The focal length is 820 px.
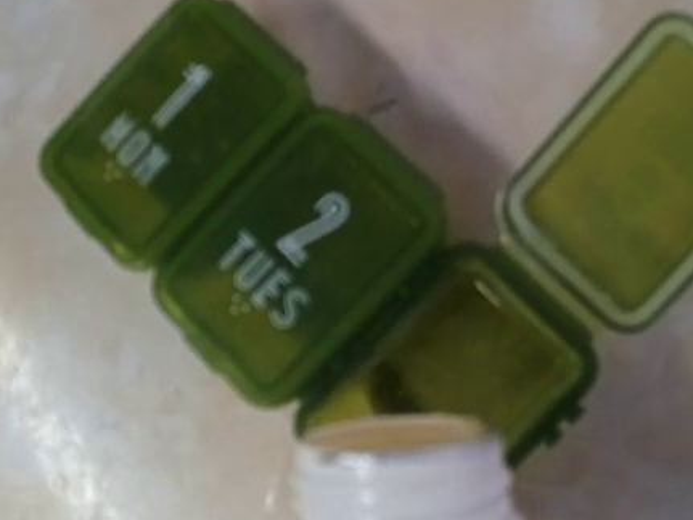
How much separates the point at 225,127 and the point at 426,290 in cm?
3.9

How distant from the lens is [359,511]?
0.080m

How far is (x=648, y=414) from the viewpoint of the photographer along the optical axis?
5.20 inches

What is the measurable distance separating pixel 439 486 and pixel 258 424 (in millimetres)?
70

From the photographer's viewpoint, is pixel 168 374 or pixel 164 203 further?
pixel 168 374

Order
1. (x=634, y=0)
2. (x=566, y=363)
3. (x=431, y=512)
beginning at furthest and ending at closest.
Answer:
(x=634, y=0), (x=566, y=363), (x=431, y=512)

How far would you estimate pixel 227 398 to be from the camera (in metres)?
0.144

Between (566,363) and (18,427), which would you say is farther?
(18,427)

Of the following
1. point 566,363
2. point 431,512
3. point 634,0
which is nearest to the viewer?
point 431,512

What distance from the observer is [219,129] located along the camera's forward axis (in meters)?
0.123

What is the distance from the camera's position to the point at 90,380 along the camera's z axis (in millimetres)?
149

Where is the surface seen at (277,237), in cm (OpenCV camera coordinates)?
(-1.0, -0.3, 11.9)

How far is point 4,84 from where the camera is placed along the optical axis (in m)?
0.157

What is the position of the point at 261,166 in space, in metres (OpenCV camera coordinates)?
(-0.013, -0.014, 0.122)

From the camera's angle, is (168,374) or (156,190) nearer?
(156,190)

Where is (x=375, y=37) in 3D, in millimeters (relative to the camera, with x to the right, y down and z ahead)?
(5, -40, 145)

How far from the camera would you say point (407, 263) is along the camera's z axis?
0.381 feet

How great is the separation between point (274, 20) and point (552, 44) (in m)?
0.051

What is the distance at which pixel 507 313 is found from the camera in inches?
4.56

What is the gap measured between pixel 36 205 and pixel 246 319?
0.060 m

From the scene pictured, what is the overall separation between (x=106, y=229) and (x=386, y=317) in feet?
0.149

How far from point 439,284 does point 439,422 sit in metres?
0.030

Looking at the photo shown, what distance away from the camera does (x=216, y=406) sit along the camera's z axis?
0.144 meters
